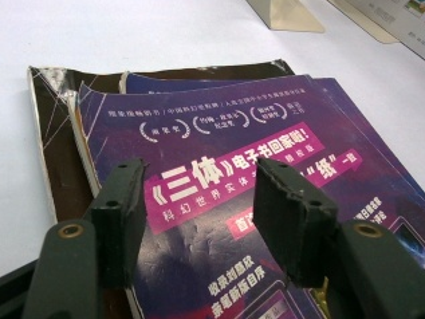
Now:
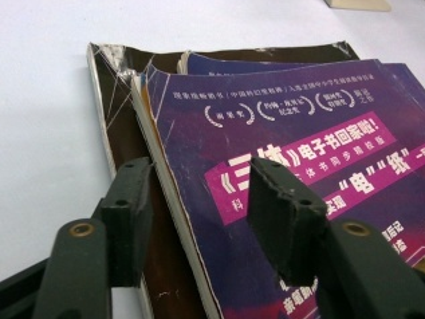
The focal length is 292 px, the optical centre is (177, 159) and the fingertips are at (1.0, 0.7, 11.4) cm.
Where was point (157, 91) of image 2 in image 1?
[91, 110]
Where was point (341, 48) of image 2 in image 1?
[278, 66]
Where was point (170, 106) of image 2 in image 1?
[104, 124]
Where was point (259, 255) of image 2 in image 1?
[189, 263]
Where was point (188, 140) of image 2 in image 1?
[120, 155]
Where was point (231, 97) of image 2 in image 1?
[167, 113]
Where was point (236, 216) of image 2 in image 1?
[166, 227]
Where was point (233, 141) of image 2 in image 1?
[168, 155]
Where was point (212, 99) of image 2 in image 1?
[148, 116]
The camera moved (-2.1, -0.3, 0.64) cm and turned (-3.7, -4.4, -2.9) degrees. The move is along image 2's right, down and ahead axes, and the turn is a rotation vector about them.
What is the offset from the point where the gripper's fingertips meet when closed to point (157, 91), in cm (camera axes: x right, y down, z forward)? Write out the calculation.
In image 1: (91, 110)
Lens distortion: small
Corrected for the turn = (91, 110) rotated by (3.7, 4.4, 2.9) degrees = (117, 88)
Parallax in x = 117 − 157 = -40 px
Pixels from centre = 117 − 177 = -60 px
Depth = (focal length × move right − pixels from centre × move ahead) ÷ parallax = (292 × (-2.1) − (-60) × 0.64) ÷ (-40) = (-613.2 − (-38.4)) ÷ (-40) = -574.8 ÷ (-40) = 14.4 cm
Right of the camera = (x − centre x) × depth ÷ focal length = (157 − 177) × 14.4 ÷ 292 = -1.0 cm
Down from the camera = (y − centre y) × depth ÷ focal length = (91 − 159) × 14.4 ÷ 292 = -3.4 cm
From the fingertips = (right, down, depth) − fingertips = (-1.0, -3.4, 14.4) − (1.0, 0.7, 11.4) = (-2.0, -4.1, 3.0) cm
Between the fingers? no
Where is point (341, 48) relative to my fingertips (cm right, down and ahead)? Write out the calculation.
In image 1: (278, 66)
Lens distortion: small
Corrected for the turn = (278, 66) rotated by (3.7, 4.4, 2.9) degrees = (312, 48)
Parallax in x = 312 − 341 = -29 px
Pixels from centre = 312 − 177 = 135 px
Depth = (focal length × move right − pixels from centre × move ahead) ÷ parallax = (292 × (-2.1) − 135 × 0.64) ÷ (-29) = (-613.2 − 86.4) ÷ (-29) = -699.6 ÷ (-29) = 24.1 cm
Right of the camera ≈ 13.7 cm
Down from the camera ≈ -9.3 cm
From the fingertips = (right, down, depth) − fingertips = (13.7, -9.3, 24.1) − (1.0, 0.7, 11.4) = (12.7, -10.0, 12.7) cm
Between the fingers? no
